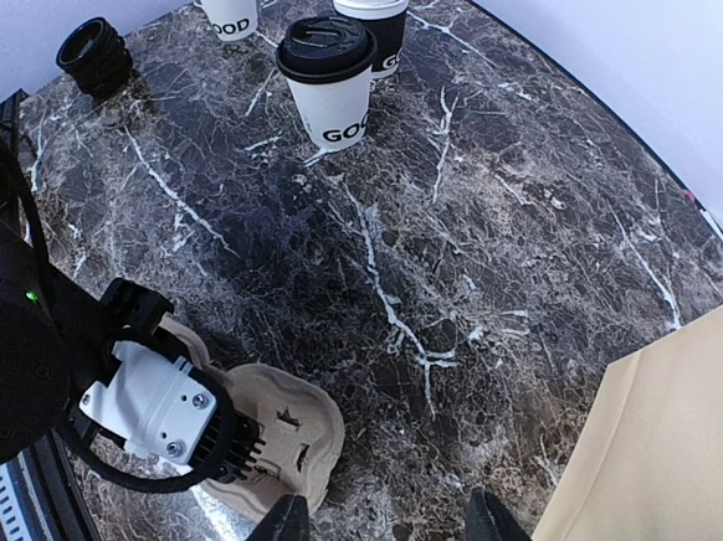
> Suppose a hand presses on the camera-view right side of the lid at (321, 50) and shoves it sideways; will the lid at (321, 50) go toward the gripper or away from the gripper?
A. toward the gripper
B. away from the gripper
B
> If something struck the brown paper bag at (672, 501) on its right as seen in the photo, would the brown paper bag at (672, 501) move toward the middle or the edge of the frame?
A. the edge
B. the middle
B
